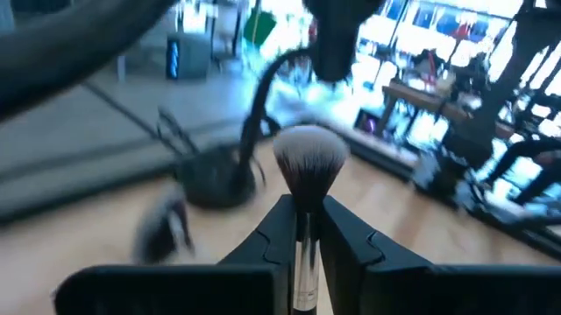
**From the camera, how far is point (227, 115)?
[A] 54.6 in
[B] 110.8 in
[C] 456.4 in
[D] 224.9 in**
B

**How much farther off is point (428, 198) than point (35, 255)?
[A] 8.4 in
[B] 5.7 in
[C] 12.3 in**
C

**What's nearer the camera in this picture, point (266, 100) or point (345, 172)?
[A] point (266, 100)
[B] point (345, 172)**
A

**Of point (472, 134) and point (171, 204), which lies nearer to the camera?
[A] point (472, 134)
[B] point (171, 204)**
B

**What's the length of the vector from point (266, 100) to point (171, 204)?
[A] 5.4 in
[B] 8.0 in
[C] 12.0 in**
B

